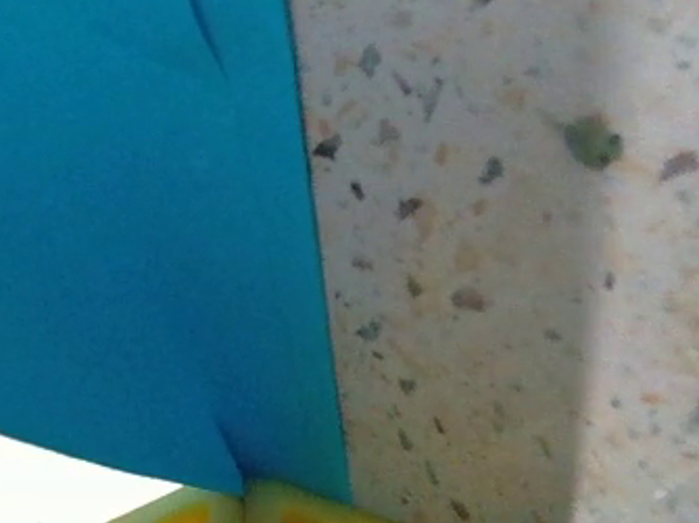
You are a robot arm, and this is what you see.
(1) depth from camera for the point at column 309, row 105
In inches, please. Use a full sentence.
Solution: Relative to the camera, the point at column 309, row 105 sits at a depth of 2.7 inches.
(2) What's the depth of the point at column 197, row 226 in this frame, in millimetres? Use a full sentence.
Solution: Seen from the camera, the point at column 197, row 226 lies at a depth of 77 millimetres.
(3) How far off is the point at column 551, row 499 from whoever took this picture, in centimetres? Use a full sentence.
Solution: Along the camera's viewing axis, the point at column 551, row 499 is 6.6 centimetres out.
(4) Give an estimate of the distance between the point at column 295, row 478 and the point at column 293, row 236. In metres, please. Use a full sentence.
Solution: The estimated distance from the point at column 293, row 236 to the point at column 295, row 478 is 0.028 metres.
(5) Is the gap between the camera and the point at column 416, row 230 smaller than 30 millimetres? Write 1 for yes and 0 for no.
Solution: 0
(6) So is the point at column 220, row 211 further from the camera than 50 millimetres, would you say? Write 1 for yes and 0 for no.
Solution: 1
